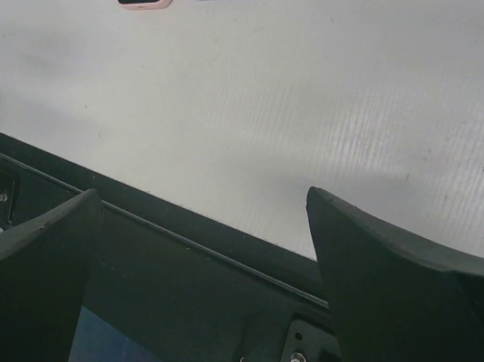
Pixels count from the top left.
Q: Can you tell me the distance from the gripper's fingers to the black strip at (274, 261)? In cm, please. Just the number.
A: 20
